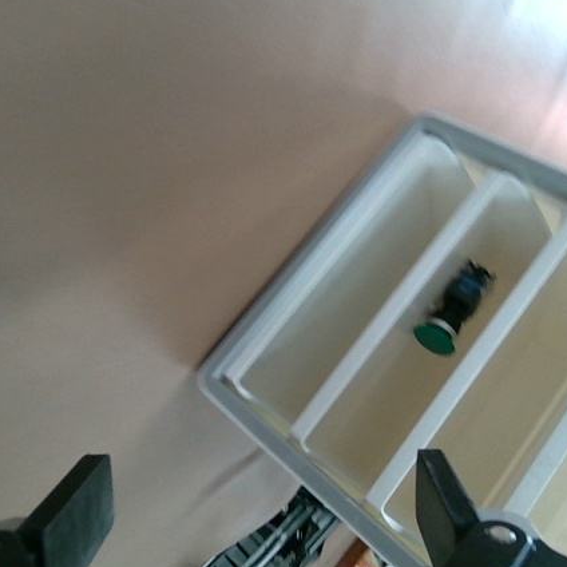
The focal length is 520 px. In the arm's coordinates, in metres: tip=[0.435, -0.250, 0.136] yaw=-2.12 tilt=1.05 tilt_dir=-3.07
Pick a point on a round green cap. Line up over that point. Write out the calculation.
Round green cap: at (436, 338)
Going straight down, the gripper lands at: (46, 240)
Error right in the picture ≈ 0.211 m
Error up in the picture ≈ -0.209 m
Picture right, in the arm's axes = (cos(yaw), sin(yaw)) = (cos(-2.12), sin(-2.12)) = (-0.522, -0.853)
Picture up, in the arm's axes = (-sin(yaw), cos(yaw)) = (0.853, -0.522)
Move = error right × picture right + error up × picture up = 0.211 × (-0.522, -0.853) + (-0.209) × (0.853, -0.522) = (-0.288, -0.071) m
New position = tip + move = (0.435, -0.250) + (-0.288, -0.071) = (0.147, -0.321) m
Length of the move = √((-0.288)² + (-0.071)²) = 0.297 m
Lined up before the move (within 0.02 m)? 0.297 ≥ 0.02, so no
